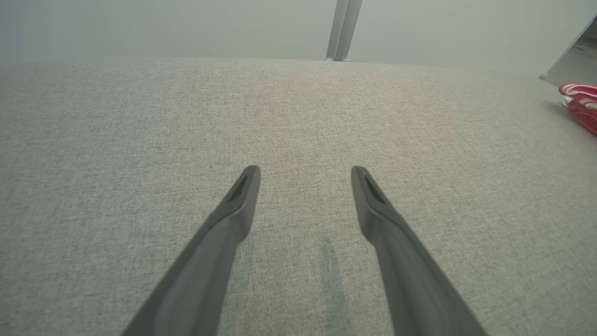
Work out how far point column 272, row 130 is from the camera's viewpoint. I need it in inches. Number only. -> 7.8
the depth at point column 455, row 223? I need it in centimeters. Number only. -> 15.9
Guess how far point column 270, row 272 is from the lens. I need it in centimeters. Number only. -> 12.3
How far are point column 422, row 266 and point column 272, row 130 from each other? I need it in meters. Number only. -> 0.157
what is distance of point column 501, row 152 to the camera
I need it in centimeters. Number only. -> 22.4
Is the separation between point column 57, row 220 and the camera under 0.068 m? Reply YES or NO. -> NO.
